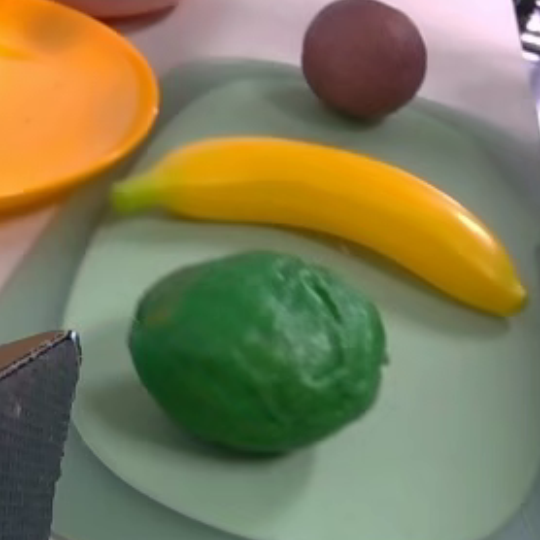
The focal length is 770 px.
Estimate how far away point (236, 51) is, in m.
0.44
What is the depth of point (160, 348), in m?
0.19
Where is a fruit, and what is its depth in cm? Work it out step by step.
Position in the image: (257, 348)
Edge pixels: (131, 353), (383, 353)
Size in the image = 383 − 131 = 252 px
True size ≈ 6.5 cm
Depth = focal length × true size / size in the image = 770 × 6.5 / 252 = 19.9 cm
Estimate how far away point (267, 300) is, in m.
0.19
